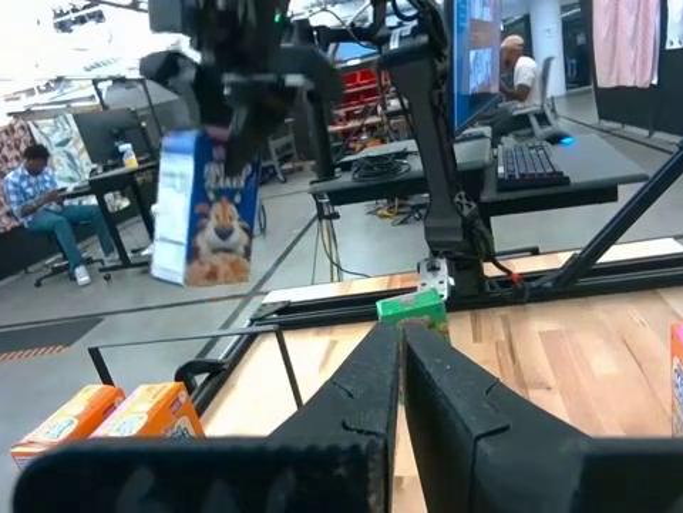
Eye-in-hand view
Tell me how much more distant the point at <359, 190> is than the point at <252, 398>. Report lengths in millimetres. Roughly is fine. Just the number.
538
Between the point at <421, 355> and the point at <13, 412>, which is at greater depth?
point at <13, 412>
The point at <71, 42> and the point at <468, 314>: which is further from the camera?
point at <71, 42>
How far into the scene is the point at <9, 299>, counting from the camera? Report lengths in millimetres. Roughly is fine. Just the number.
4555
Work out how far the point at <359, 190> is from the point at <71, 42>. Report lengths in millimetres. Roughly is fine. Just the number.
5413
The point at <13, 412> and the point at <9, 299>: distance? Report lengths in millimetres. Roughly is fine. Just the number.
2590
